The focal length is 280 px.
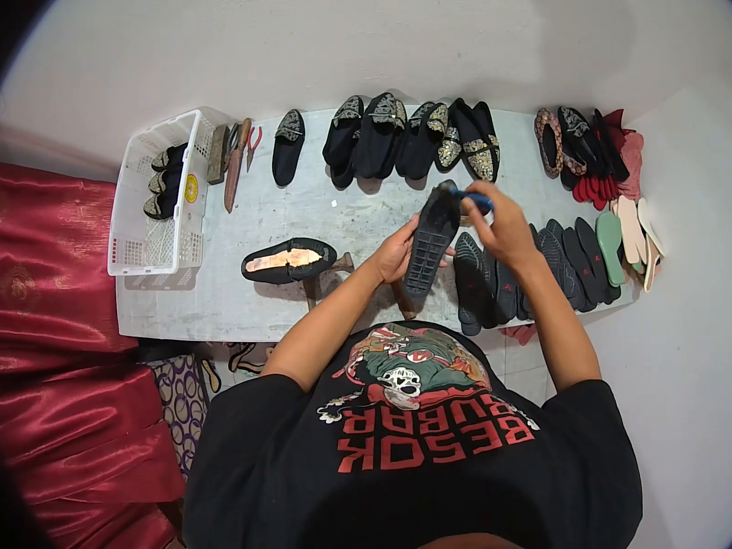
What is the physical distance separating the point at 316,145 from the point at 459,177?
1.357 feet

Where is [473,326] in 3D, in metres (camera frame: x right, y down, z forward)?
(0.282, 0.139, 0.696)

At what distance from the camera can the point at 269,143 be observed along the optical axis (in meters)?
0.748

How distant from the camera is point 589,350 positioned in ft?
0.992

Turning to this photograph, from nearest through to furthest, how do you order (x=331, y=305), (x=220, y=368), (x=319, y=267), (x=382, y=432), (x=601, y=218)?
(x=382, y=432), (x=331, y=305), (x=319, y=267), (x=601, y=218), (x=220, y=368)

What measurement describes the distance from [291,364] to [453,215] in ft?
1.223

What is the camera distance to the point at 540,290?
1.148ft

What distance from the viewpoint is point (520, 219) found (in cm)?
33.7

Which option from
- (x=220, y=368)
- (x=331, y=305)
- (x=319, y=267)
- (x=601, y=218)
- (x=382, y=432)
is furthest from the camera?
(x=220, y=368)

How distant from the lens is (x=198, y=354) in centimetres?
140.4

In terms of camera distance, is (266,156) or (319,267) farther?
(266,156)

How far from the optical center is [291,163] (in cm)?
73.4

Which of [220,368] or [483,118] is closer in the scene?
[483,118]

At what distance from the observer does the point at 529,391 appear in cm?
131.9

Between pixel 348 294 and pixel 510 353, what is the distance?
4.360 feet

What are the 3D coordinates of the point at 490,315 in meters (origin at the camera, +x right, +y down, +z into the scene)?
(0.326, 0.109, 0.683)

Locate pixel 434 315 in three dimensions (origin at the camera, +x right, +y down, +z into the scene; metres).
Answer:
(0.176, 0.108, 0.713)

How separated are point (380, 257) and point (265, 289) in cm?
39.9

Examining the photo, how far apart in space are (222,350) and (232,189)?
1074mm

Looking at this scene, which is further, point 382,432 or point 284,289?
point 284,289

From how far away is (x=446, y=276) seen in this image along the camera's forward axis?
0.718m

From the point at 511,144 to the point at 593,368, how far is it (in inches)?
27.52

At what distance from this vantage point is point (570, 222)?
68.5 centimetres
